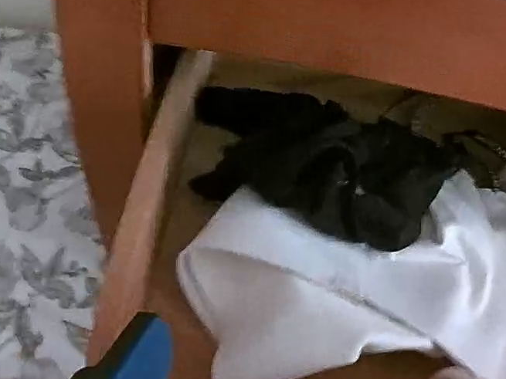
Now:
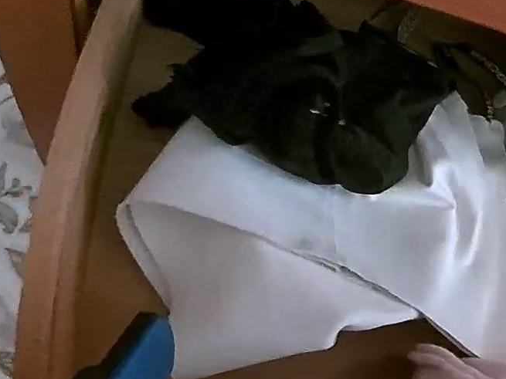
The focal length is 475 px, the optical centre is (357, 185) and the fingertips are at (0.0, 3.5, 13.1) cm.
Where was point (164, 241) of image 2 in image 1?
[215, 286]
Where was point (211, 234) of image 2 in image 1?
[255, 274]
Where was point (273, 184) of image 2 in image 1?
[307, 238]
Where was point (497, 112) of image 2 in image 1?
[503, 184]
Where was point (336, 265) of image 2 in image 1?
[360, 298]
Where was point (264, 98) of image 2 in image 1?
[298, 168]
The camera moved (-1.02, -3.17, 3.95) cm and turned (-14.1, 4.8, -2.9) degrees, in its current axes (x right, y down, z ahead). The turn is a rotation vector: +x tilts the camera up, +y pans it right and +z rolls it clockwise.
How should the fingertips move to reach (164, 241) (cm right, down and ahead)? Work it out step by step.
Same point in image 1: (215, 286)
Lens distortion: noticeable, but triangulation still works here
With the camera's turn undone = (215, 286) rotated by (14.1, -4.8, 2.9) degrees = (172, 160)
Parallax in y = 160 - 241 = -81 px
Pixels from centre = 160 - 185 = -25 px
Depth = (focal length · move down - pixels from centre · move ahead) / parallax = (475 · (-3.17) - (-25) · 3.95) / (-81) = (-1505.75 - (-98.75)) / (-81) = -1407 / (-81) = 17.4 cm
Right of the camera ≈ -7.5 cm
Down from the camera ≈ 2.2 cm
Offset = (right, down, depth) - fingertips = (-7.5, 2.2, 17.4) - (0.0, 3.5, 13.1) = (-7.5, -1.3, 4.3) cm
Between the fingers? no
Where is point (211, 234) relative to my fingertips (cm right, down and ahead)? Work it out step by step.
Same point in image 1: (255, 274)
Lens distortion: small
With the camera's turn undone = (255, 274) rotated by (14.1, -4.8, 2.9) degrees = (213, 150)
Parallax in y = 150 - 234 = -84 px
Pixels from centre = 150 - 185 = -35 px
Depth = (focal length · move down - pixels from centre · move ahead) / parallax = (475 · (-3.17) - (-35) · 3.95) / (-84) = (-1505.75 - (-138.25)) / (-84) = -1367.5 / (-84) = 16.3 cm
Right of the camera ≈ -5.2 cm
Down from the camera ≈ 1.7 cm
Offset = (right, down, depth) - fingertips = (-5.2, 1.7, 16.3) - (0.0, 3.5, 13.1) = (-5.2, -1.8, 3.2) cm
Between the fingers? no
